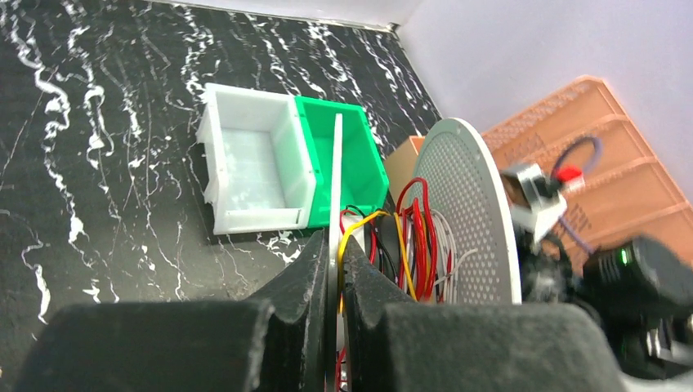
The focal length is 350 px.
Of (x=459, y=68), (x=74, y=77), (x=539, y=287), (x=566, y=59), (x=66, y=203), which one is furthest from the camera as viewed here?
(x=459, y=68)

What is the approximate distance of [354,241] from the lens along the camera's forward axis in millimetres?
137

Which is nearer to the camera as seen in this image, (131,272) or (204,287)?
(131,272)

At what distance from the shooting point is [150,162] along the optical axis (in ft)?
1.42

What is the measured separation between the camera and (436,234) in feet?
0.61

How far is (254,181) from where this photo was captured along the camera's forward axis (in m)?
0.49

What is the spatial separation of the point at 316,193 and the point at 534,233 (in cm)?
25.1

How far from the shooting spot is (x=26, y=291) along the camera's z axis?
0.32 meters

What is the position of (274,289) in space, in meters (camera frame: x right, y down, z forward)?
(-0.016, 0.022, 0.088)

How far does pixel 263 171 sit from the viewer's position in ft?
1.67

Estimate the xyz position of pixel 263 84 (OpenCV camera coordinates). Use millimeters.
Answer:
(-128, -192, 588)

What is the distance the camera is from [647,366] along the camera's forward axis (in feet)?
1.05

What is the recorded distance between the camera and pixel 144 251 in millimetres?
387

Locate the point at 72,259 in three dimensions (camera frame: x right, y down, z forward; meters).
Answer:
(-0.269, 0.060, 0.350)

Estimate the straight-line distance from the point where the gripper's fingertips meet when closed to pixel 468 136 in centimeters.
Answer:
7.8

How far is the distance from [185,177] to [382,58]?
553 mm

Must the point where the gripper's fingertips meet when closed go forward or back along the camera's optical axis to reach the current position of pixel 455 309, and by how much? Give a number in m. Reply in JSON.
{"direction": "back", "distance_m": 0.115}

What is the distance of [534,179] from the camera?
32.9 centimetres

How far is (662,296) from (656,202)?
0.40 metres

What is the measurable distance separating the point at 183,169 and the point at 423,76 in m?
0.64

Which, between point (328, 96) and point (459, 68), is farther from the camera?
point (459, 68)

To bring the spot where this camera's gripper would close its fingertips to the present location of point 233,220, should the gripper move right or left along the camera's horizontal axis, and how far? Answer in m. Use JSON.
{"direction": "left", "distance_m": 0.122}

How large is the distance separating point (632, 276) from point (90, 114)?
1.907ft

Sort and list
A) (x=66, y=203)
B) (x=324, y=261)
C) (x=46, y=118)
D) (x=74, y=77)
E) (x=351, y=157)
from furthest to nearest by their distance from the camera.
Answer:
1. (x=351, y=157)
2. (x=74, y=77)
3. (x=46, y=118)
4. (x=66, y=203)
5. (x=324, y=261)

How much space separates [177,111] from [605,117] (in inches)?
27.29

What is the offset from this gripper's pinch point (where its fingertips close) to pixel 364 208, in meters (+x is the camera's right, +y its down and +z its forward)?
(0.037, -0.004, 0.368)

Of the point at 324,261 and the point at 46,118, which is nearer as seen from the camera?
the point at 324,261
